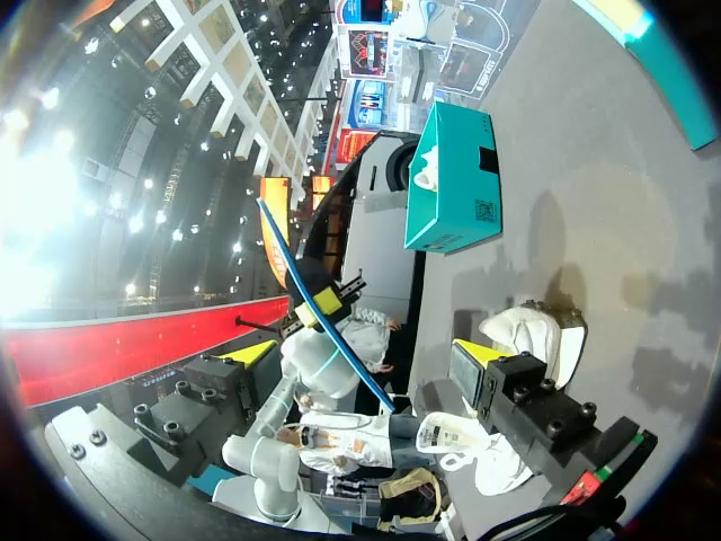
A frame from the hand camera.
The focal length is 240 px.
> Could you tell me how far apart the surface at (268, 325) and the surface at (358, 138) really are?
approx. 6.29 meters
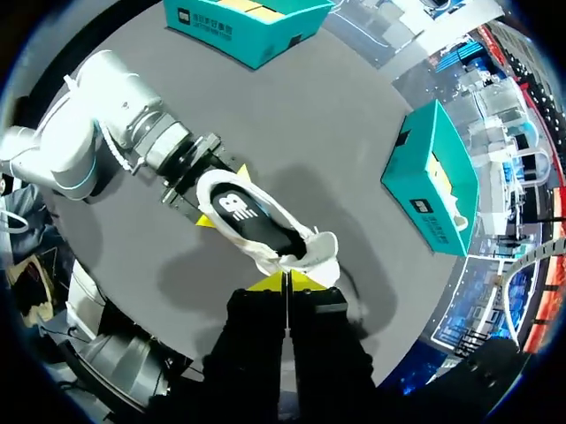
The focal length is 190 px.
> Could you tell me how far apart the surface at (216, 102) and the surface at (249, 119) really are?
approx. 0.08 meters
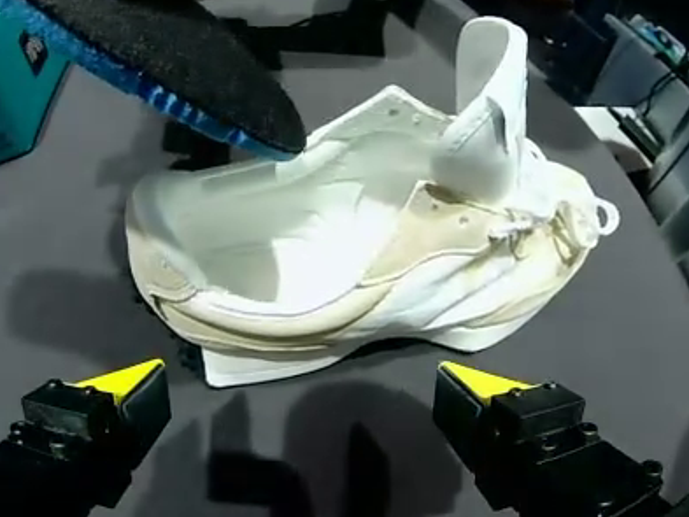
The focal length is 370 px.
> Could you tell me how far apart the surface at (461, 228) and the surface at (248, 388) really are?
approx. 0.14 meters
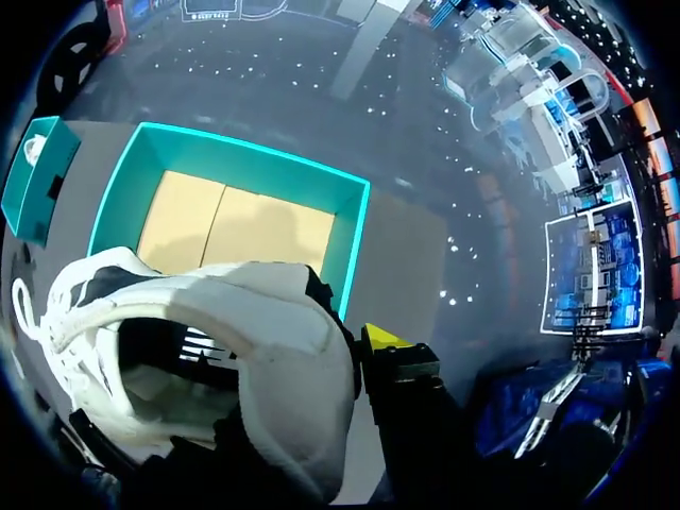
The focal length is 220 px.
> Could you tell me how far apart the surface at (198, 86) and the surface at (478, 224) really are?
approx. 0.85 meters
